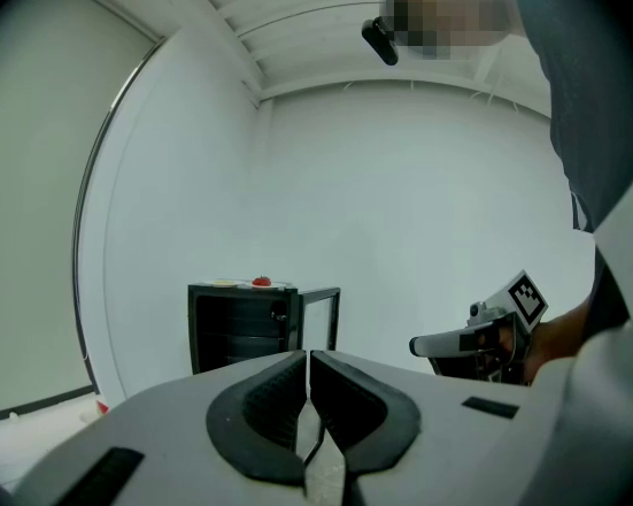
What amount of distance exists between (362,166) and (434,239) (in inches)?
30.04

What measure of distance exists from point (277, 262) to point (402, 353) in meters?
1.155

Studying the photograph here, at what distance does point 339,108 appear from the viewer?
4.369 feet

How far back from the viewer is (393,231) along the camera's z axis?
1.172 metres

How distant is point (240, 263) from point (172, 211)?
0.646m

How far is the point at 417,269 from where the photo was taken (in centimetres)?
112.0

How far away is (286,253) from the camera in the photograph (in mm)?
1289

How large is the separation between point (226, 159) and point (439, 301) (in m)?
1.874

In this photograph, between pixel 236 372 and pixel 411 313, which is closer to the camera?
pixel 236 372

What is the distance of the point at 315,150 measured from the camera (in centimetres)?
132.5

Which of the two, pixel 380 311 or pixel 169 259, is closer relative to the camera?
pixel 169 259

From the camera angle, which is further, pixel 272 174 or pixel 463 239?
pixel 272 174

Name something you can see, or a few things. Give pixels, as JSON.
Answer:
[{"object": "fridge", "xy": [242, 324]}]

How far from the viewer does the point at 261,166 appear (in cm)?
138.2

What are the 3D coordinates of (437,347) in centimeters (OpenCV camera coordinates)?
(14.2, 10.8, 16.3)

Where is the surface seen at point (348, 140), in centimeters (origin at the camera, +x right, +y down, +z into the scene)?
(26.7, -91.9, 128.7)

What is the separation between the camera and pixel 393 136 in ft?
4.050

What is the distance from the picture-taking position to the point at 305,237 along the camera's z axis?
4.185 feet
